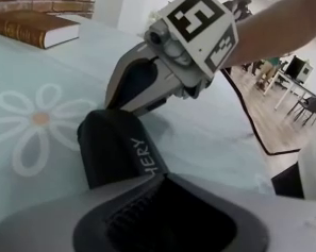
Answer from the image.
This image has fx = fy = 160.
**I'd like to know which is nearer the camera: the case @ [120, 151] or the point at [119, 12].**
I'd say the case @ [120, 151].

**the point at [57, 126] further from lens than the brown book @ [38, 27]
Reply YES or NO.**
NO

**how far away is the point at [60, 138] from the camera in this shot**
17.0 centimetres or so.

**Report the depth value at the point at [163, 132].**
The point at [163, 132] sits about 24.4 centimetres away.

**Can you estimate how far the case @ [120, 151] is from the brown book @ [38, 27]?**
Roughly 36.6 centimetres.

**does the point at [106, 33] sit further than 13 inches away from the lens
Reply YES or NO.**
YES

